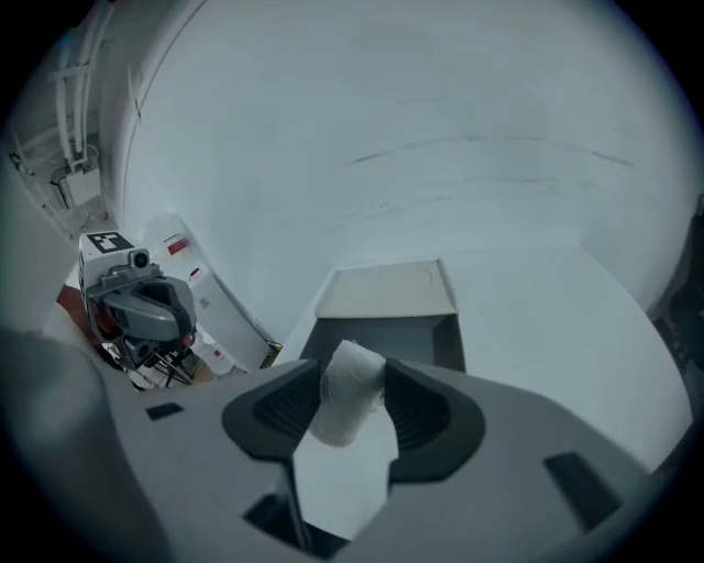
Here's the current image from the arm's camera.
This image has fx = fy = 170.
Q1. Guess how far the roll seen at [349, 395] is from the lens. Use m.
A1. 0.098

Q2. I'm trying to figure out if the spot at [367, 374] or the box seen at [384, 312] is closer to the camera. Which?
A2. spot at [367, 374]

Q3. What is the direct line distance between the roll seen at [349, 395] and the box seen at [384, 312]? Use m.
A3. 0.157

Q4. depth from camera for the spot at [277, 407]
Use m.
A4. 0.062

Q5. distance from camera to the spot at [351, 173]? Use m.
A5. 0.373

Q6. How far does the camera sit from the spot at [298, 130]? Use m.
A6. 0.328

